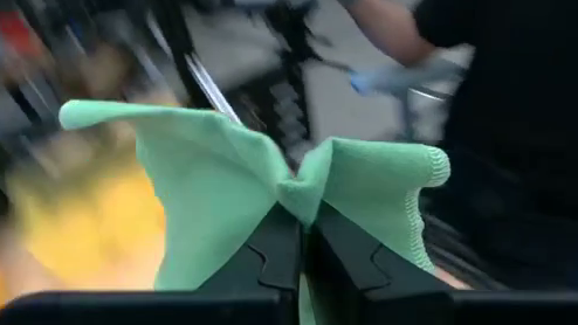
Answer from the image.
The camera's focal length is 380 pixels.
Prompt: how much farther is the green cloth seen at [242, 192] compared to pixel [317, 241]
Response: 0.036m.

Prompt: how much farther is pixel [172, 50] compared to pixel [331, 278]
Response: 0.537m.

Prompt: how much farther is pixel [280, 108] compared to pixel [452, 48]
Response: 0.222m.

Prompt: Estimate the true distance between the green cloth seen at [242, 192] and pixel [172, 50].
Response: 0.558m.

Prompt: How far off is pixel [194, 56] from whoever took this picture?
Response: 0.629m.

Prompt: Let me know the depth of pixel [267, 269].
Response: 0.065m.

